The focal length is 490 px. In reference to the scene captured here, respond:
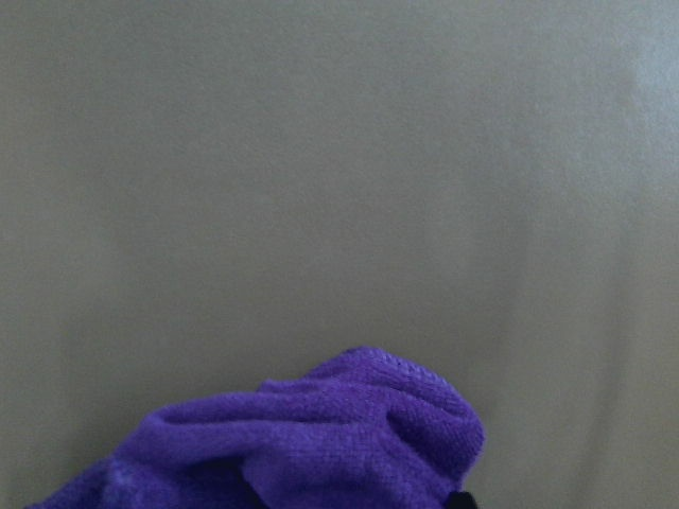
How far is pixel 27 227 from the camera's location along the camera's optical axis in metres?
0.139

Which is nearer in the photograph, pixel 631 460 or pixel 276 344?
pixel 276 344

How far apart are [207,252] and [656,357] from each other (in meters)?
0.158

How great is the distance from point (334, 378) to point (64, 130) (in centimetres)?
10.4

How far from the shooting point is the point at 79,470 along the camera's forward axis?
0.152 metres

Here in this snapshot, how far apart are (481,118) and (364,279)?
62 mm

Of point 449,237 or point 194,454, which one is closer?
point 194,454

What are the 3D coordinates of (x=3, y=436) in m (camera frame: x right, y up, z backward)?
(-0.102, -0.055, -0.147)

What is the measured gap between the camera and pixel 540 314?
0.164 meters

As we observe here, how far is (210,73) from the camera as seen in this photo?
140mm

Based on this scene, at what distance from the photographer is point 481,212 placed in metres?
0.156

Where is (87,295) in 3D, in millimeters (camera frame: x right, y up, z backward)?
(-75, -12, -144)

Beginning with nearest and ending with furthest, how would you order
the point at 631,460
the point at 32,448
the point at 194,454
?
the point at 194,454 → the point at 32,448 → the point at 631,460

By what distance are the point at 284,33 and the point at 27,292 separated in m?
0.106

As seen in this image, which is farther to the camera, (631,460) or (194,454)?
(631,460)

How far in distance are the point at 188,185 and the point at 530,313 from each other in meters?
0.117

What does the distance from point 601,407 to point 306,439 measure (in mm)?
111

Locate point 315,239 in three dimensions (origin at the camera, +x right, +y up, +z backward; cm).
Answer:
(-0.8, 0.4, -15.1)

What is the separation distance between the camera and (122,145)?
139 millimetres

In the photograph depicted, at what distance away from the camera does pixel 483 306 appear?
0.528 ft

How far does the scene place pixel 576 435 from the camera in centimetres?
17.3

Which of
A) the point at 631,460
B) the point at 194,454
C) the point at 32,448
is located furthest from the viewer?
the point at 631,460

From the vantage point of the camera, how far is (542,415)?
0.170 m
